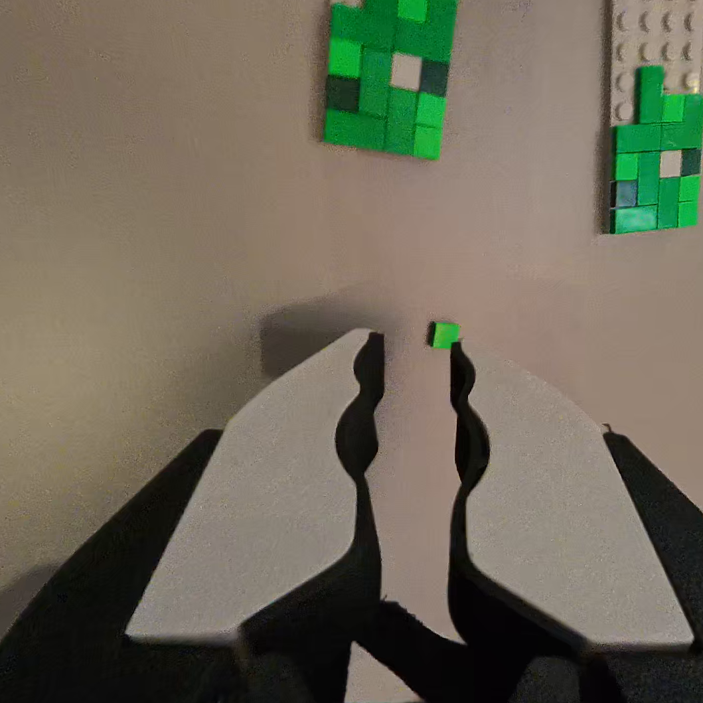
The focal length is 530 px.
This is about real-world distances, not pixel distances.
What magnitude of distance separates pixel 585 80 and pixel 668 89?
0.093 ft

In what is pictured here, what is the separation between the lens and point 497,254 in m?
0.166

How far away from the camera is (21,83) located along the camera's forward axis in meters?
0.138

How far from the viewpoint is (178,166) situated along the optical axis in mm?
147

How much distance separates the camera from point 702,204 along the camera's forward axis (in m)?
0.173

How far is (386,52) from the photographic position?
14.3 cm

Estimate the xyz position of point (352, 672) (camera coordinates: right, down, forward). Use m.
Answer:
(0.003, 0.116, 0.188)

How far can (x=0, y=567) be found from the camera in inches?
6.31

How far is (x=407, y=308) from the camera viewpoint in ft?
0.539

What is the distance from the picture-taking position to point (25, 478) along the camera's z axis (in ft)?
0.514

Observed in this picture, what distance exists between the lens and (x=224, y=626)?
0.210ft

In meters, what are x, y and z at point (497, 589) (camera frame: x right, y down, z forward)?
(0.019, 0.030, 0.064)

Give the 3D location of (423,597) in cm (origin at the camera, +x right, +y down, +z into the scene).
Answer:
(2.9, 8.9, 18.6)
